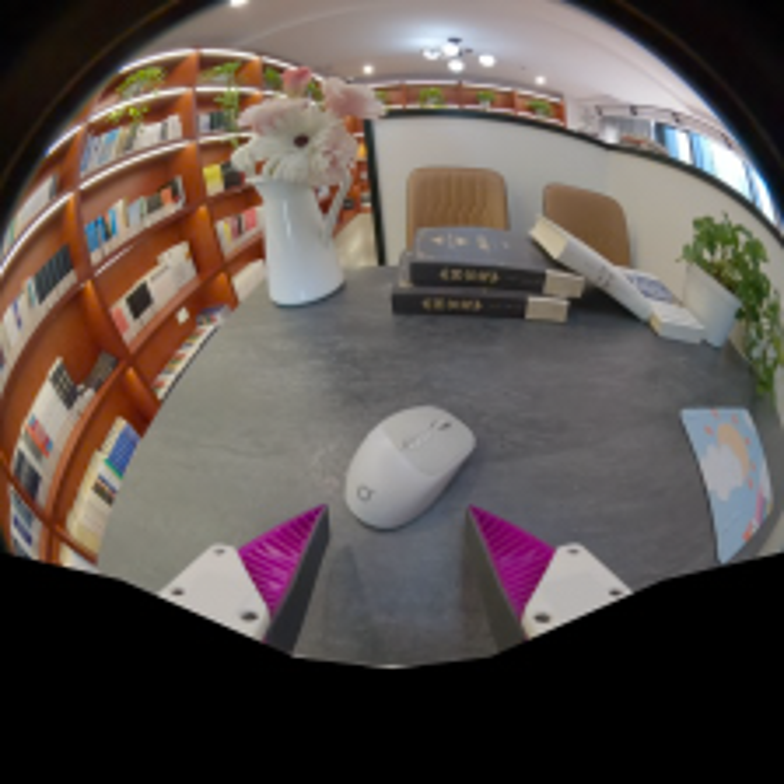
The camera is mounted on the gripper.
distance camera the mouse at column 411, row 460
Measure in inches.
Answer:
7.6 in
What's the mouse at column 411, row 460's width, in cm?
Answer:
6.2 cm
